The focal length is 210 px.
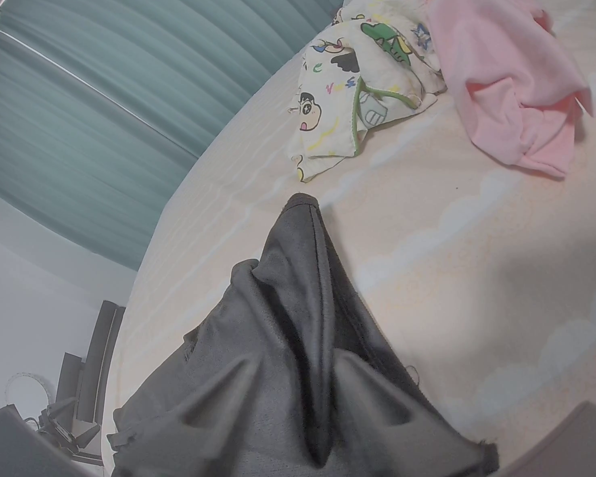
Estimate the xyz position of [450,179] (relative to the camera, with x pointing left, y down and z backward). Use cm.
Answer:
(-8.7, -3.4, -10.2)

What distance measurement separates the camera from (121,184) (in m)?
1.410

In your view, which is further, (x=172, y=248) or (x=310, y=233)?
(x=172, y=248)

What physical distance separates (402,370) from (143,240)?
2446 millimetres

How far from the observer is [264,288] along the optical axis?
0.160m

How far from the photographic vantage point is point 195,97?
1134 mm

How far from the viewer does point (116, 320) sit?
62.88 inches

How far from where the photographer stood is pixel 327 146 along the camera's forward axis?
0.173 meters

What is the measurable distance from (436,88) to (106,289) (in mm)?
2691

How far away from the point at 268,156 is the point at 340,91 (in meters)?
0.167

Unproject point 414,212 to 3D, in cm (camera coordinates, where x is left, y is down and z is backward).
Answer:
(-6.6, -1.5, -11.0)

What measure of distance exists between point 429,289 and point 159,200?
2025 mm

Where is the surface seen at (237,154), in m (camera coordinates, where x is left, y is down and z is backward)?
(0.137, -0.191, -0.448)

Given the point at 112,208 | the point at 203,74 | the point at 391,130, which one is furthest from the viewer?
the point at 112,208

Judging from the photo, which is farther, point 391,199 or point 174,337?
point 174,337

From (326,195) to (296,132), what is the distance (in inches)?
3.29

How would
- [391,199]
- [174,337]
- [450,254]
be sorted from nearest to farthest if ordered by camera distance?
[450,254] → [391,199] → [174,337]

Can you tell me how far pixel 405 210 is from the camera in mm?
115

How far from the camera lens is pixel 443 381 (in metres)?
0.065

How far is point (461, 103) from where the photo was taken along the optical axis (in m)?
0.086

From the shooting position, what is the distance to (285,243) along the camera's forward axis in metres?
0.153

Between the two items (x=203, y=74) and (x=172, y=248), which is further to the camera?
(x=203, y=74)

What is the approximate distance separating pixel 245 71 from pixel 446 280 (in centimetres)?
154.4
